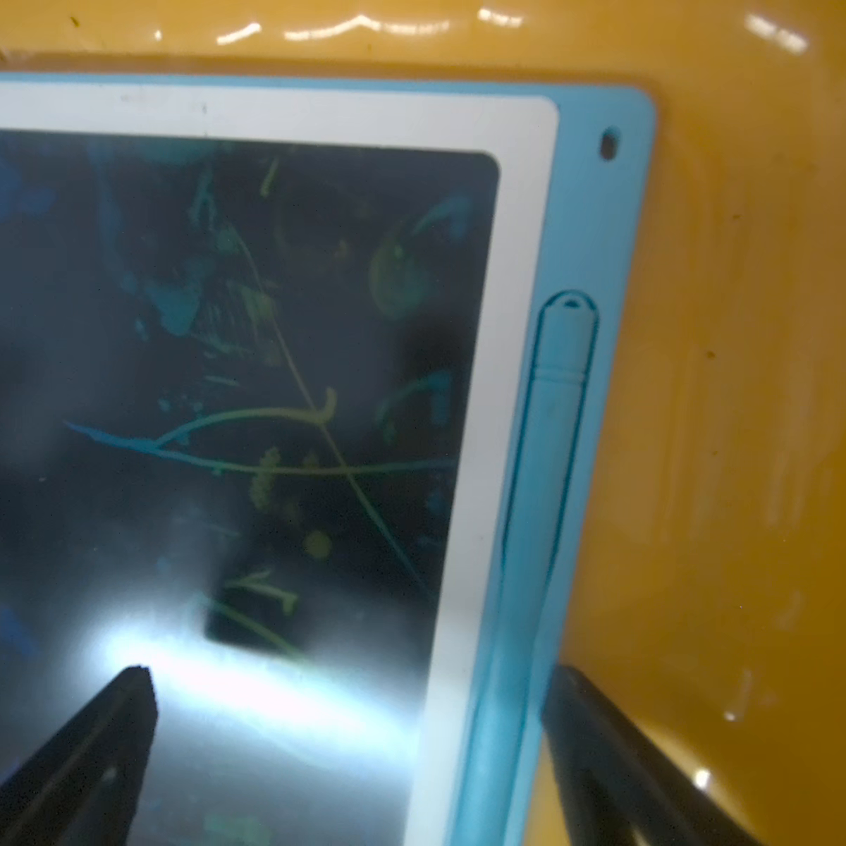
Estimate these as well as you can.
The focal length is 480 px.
### Does reaching the tablet at pixel (159, 357) mean moving the hand left or right?
left

### Vertical offset of the tablet at pixel (159, 357) w.r.t. gripper axis, gripper frame. Report lengths in inches.
2.2 in up

